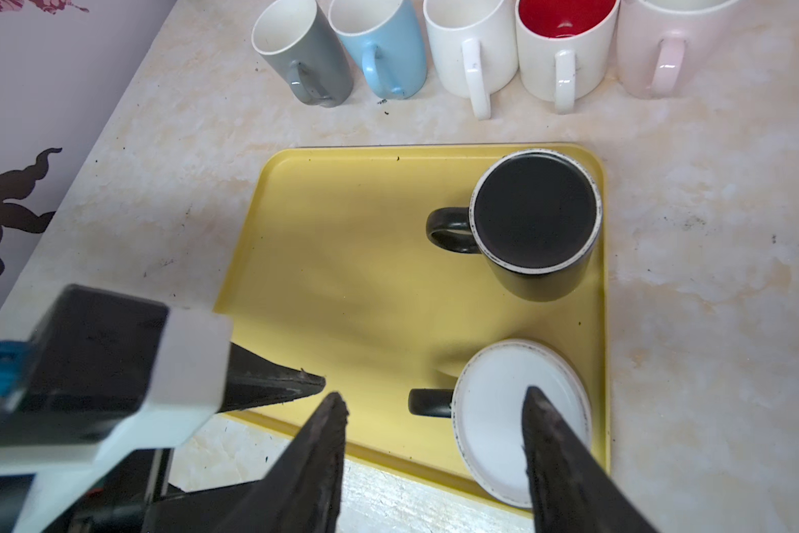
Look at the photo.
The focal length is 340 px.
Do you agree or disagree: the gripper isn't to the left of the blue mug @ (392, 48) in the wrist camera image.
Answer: agree
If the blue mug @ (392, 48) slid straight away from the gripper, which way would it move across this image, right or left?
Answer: left
